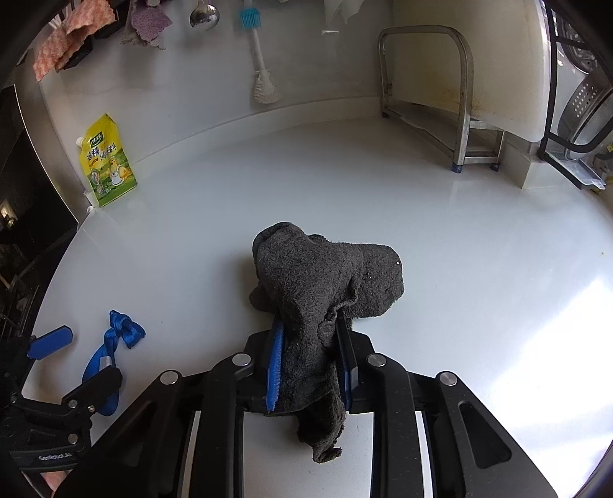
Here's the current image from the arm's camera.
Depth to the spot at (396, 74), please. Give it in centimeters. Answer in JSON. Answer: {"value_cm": 25.9}
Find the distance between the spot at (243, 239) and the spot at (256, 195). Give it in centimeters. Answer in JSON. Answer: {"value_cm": 6.6}
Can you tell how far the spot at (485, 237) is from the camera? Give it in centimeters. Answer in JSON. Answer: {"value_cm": 15.2}
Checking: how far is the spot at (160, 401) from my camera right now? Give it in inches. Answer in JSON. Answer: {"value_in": 2.0}
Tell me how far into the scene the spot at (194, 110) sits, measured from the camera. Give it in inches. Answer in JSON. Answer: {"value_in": 12.3}
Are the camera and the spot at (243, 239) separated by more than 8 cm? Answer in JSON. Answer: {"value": true}
